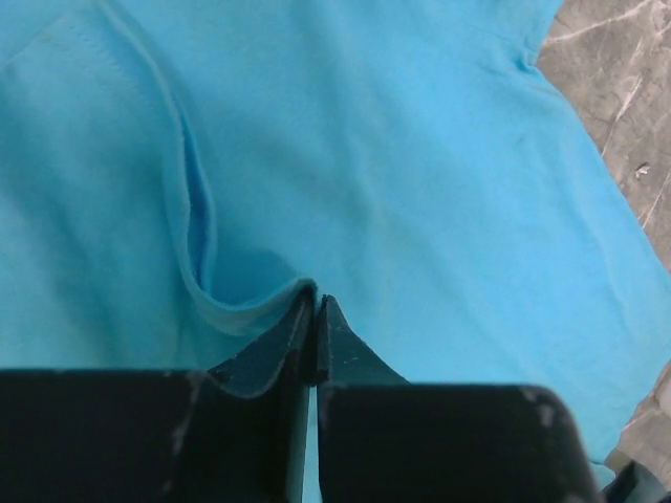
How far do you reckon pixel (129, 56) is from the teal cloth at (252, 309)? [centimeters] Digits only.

9.5

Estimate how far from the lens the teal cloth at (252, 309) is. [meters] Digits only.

0.160

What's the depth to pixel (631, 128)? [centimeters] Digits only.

27.6

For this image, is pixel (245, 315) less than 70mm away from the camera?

No.

